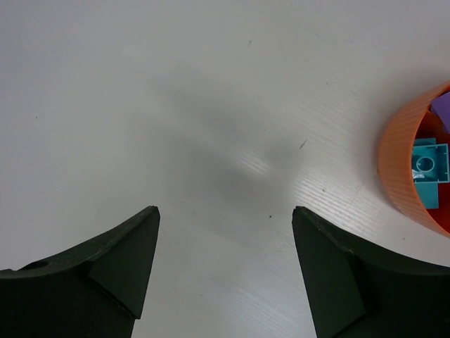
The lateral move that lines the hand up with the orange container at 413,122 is 15.2 centimeters to the right.
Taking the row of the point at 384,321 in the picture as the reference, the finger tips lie above it.
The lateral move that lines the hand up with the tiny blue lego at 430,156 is 17.3 centimeters to the right.
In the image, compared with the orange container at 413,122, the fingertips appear lower.
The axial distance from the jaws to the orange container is 9.2 centimeters.
